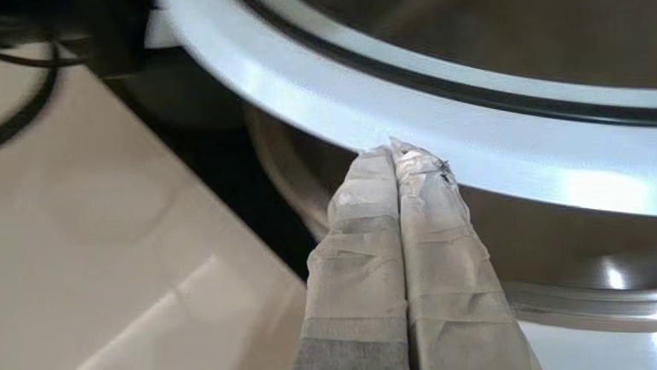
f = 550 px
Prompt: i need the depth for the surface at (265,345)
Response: ~29.1 cm

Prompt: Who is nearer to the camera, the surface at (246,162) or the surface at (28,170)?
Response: The surface at (246,162)

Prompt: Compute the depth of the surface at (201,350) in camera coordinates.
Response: ~30.2 cm

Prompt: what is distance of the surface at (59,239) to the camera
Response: ~39.4 cm

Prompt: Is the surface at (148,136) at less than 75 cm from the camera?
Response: Yes

